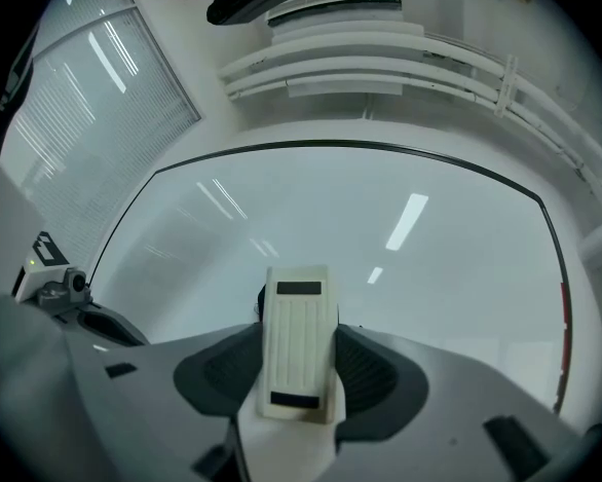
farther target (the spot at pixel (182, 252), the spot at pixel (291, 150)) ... the spot at pixel (291, 150)
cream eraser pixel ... (297, 341)
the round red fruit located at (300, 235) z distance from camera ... no round red fruit visible
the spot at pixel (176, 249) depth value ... 21.7 centimeters
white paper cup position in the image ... not in the image
